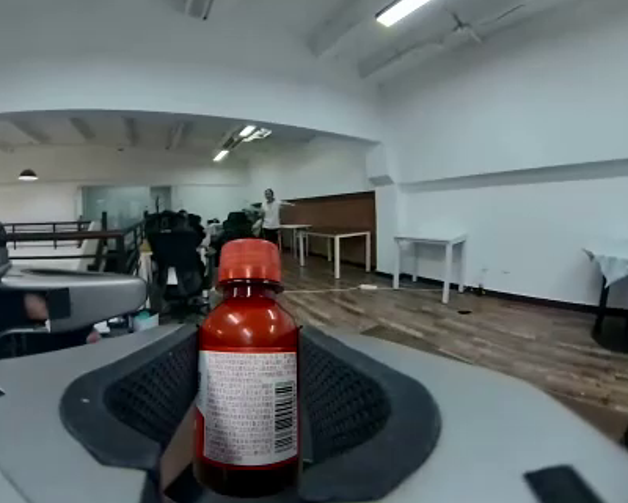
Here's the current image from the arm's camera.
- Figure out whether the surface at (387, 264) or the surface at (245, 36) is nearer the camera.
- The surface at (245, 36)
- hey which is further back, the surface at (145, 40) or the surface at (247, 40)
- The surface at (247, 40)
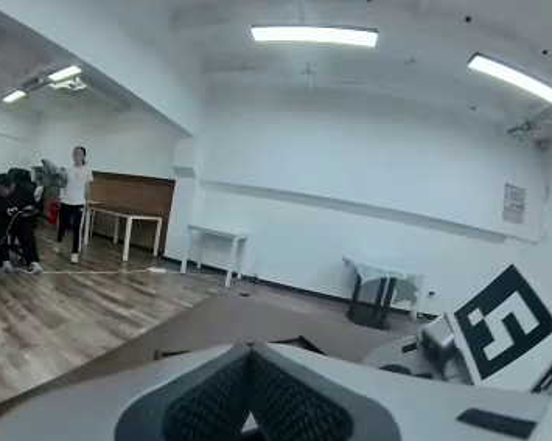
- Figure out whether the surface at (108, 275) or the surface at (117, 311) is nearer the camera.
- The surface at (117, 311)
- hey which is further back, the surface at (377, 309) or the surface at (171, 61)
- The surface at (377, 309)
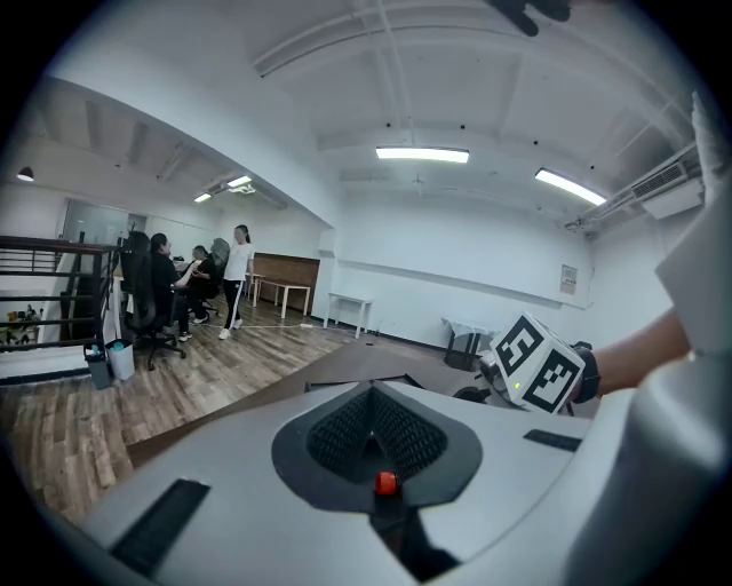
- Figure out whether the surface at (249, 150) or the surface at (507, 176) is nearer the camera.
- The surface at (249, 150)
